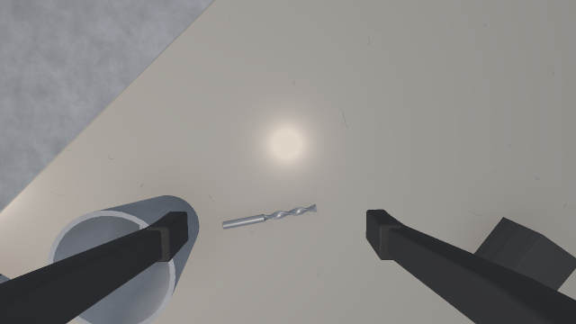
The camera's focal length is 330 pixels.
Q: Distance of the block near (x=527, y=253) from the lens? Use m.
A: 0.225
Q: How far is the point at (x=128, y=113) from me, looking through this camera? Use m.
A: 0.259
Q: depth check: the point at (x=265, y=221) vs the cup near (x=145, y=286), which is farther
A: point at (x=265, y=221)
Q: which is nearer, the point at (x=173, y=10) or the point at (x=285, y=60)
A: point at (x=285, y=60)
Q: Depth to the point at (x=409, y=204), please. Use m.
A: 0.265
Q: Does the point at (x=280, y=267) sit beyond the 0.4 meters mark from the camera?
A: no
